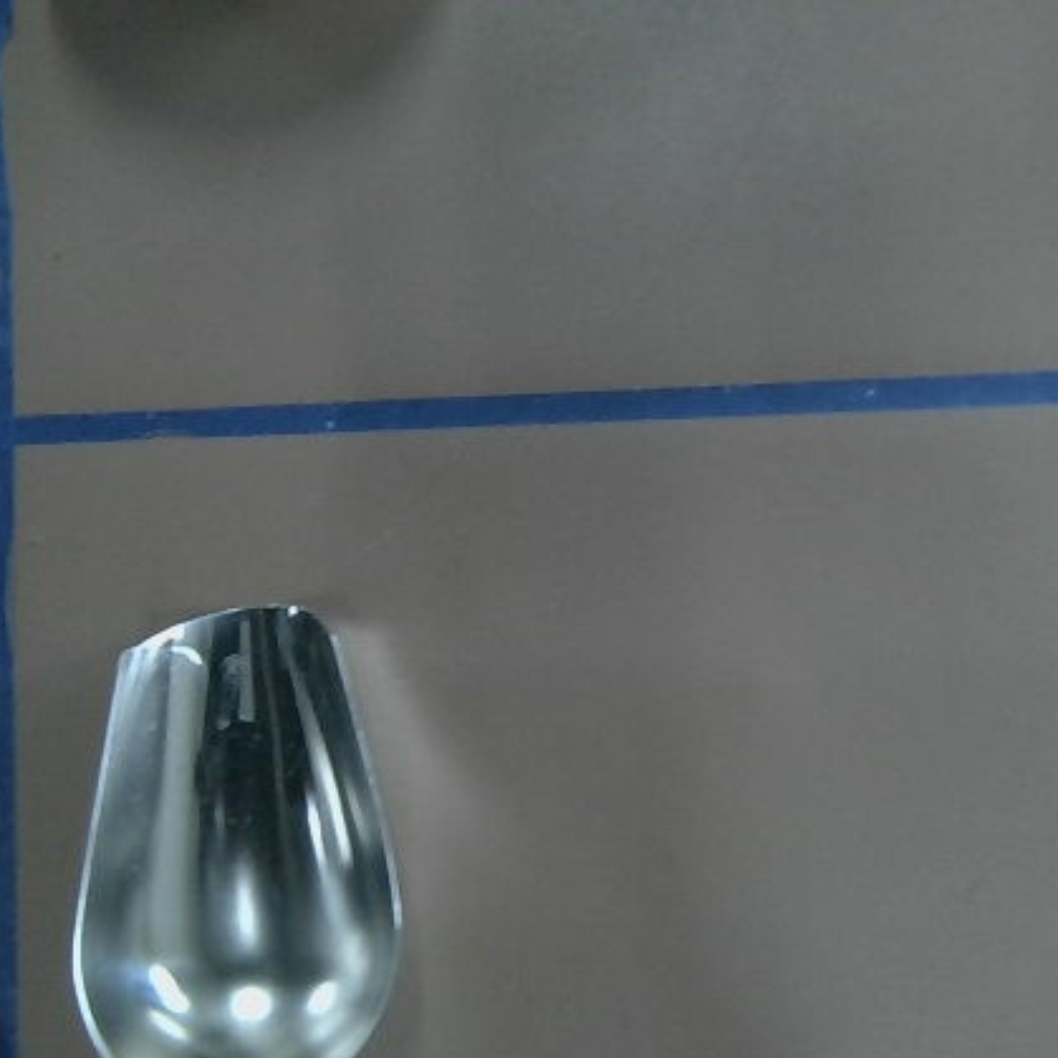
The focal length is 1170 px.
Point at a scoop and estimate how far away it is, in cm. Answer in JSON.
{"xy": [236, 940], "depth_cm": 34.5}
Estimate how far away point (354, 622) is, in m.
0.375
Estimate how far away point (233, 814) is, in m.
0.354
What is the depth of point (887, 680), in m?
0.355
